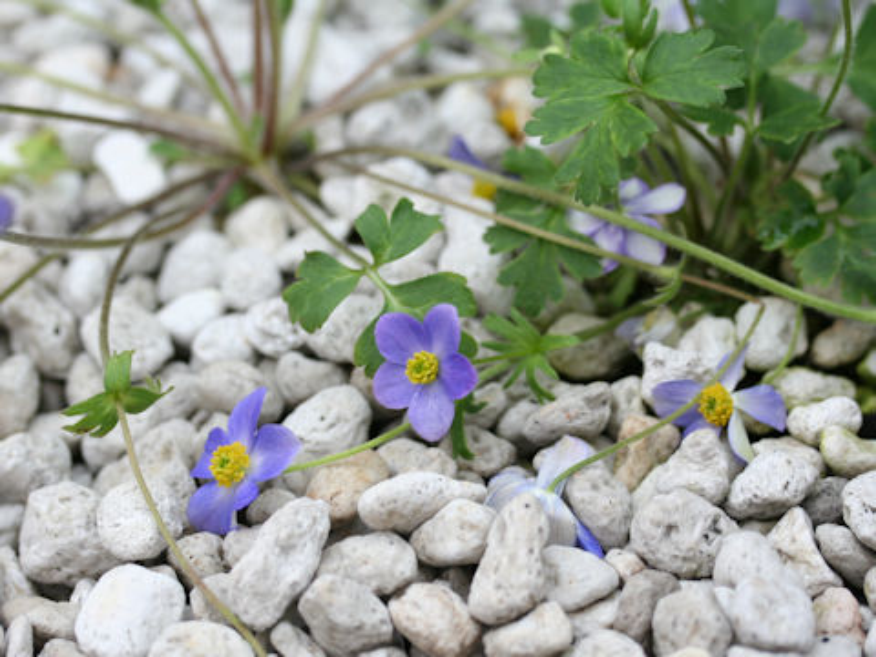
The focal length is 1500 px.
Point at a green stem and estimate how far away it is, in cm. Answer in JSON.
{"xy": [663, 420], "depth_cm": 25.3}
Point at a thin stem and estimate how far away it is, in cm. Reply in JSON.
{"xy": [398, 90], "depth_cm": 32.5}
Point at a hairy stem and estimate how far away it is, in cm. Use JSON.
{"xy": [351, 451], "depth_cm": 24.8}
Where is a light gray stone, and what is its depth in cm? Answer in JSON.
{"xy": [511, 563], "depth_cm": 22.9}
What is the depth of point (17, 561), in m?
0.256
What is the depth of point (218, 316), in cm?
30.0
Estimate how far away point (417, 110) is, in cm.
34.3
